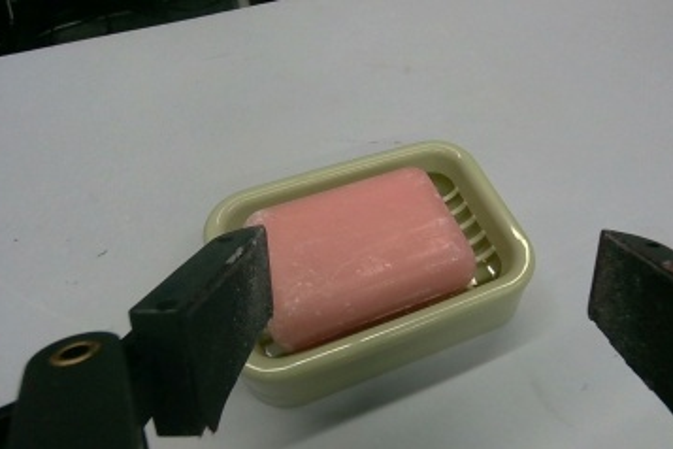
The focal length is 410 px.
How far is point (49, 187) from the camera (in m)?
0.21
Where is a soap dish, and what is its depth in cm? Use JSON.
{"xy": [291, 380], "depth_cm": 13.6}
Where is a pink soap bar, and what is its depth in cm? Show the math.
Pixel: (372, 253)
Opposite edges: (336, 189), (380, 319)
Size in the image = √((380 - 336)² + (319 - 189)²) = 137 px
Physical size ≈ 5.2 cm
Distance from the camera = focal length · physical size / size in the image = 410 · 5.2 / 137 = 15.6 cm
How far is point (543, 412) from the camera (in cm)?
15.7
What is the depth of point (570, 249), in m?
0.20
